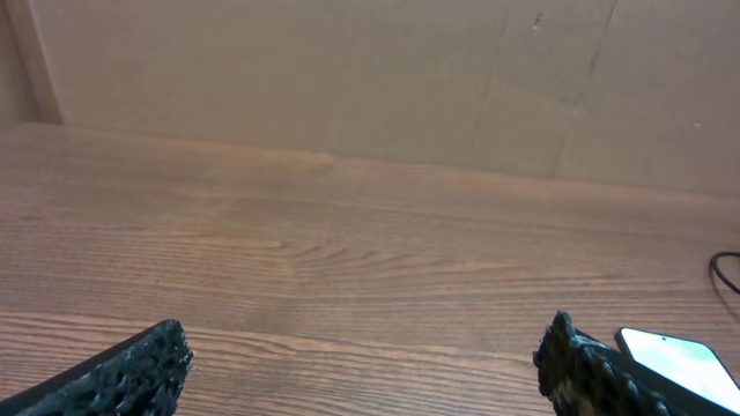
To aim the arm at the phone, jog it 25.5cm to the right and 17.4cm down.
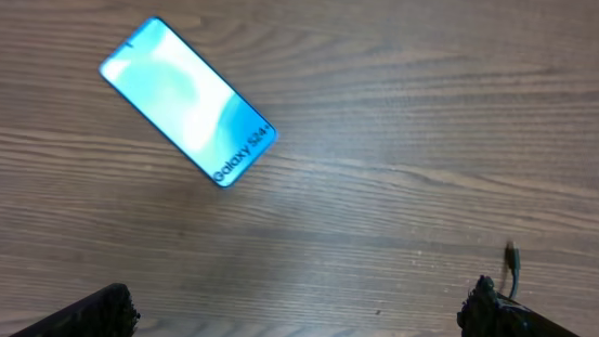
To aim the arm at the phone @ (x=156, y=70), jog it 13.3cm to the left and 2.1cm up.
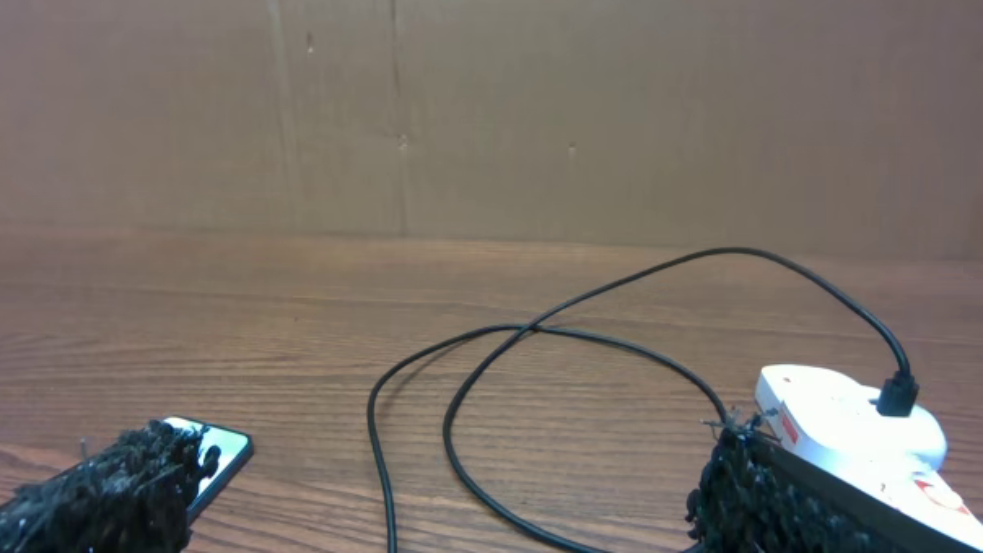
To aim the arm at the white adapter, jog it 21.6cm to the right and 13.0cm down.
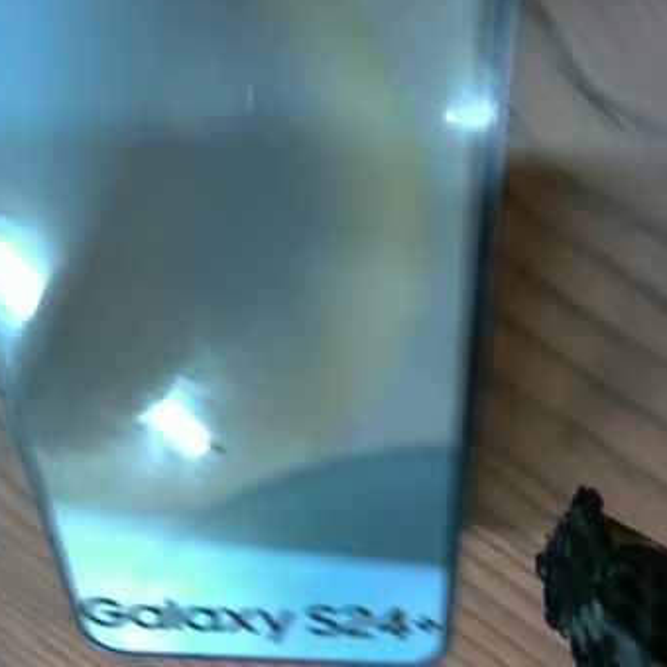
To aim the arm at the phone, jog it 0.5cm to the left and 5.8cm up.
